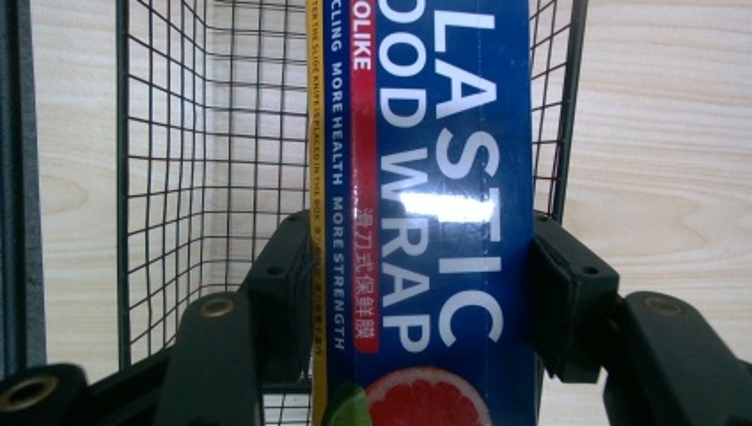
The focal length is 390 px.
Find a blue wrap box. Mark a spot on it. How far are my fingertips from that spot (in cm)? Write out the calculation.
Where the fingertips would meet: pixel (409, 238), depth ≈ 11.4 cm
Blue wrap box: pixel (435, 203), depth ≈ 8.1 cm
Ahead = object depth − fingertip depth = 8.1 − 11.4 = -3.3 cm
Right of the fingertips ≈ 0.3 cm
Down from the fingertips ≈ -1.0 cm
Total distance = √(ahead² + right² + down²) = √((-3.3)² + 0.3² + (-1.0)²) = 3.5 cm
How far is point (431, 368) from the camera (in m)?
0.079
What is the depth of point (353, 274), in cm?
7.8
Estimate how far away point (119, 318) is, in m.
0.129
